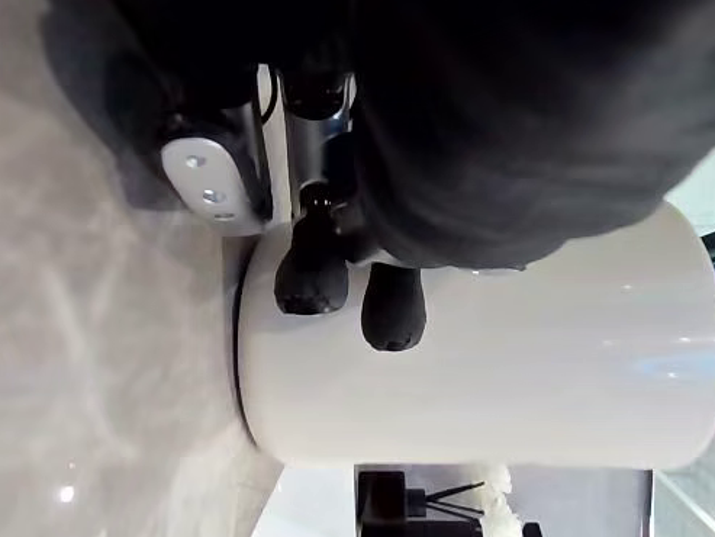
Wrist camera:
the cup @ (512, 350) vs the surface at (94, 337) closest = the surface at (94, 337)
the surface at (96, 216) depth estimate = 85mm
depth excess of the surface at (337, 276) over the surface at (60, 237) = 26mm
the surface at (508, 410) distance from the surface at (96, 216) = 111mm
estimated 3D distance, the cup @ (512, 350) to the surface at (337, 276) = 52mm
